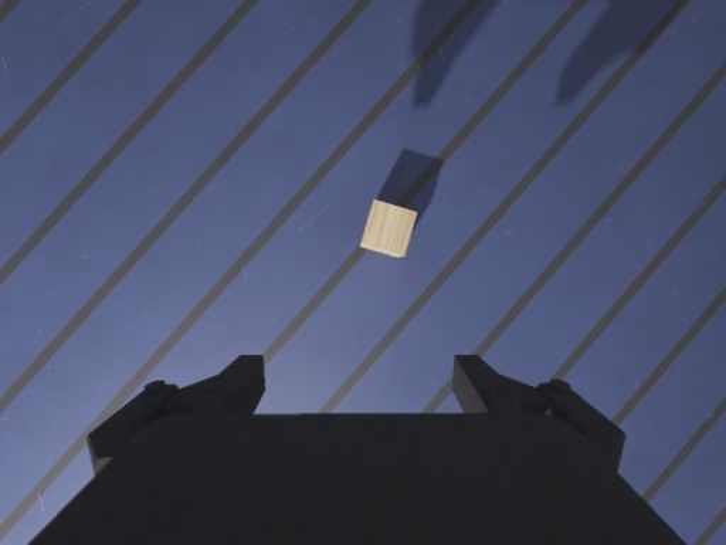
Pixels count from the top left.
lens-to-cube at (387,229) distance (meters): 0.168
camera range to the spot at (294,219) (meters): 0.190
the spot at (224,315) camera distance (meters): 0.189
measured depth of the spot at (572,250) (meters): 0.199
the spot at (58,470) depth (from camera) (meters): 0.186
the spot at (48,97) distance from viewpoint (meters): 0.182
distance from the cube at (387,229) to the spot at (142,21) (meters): 0.195
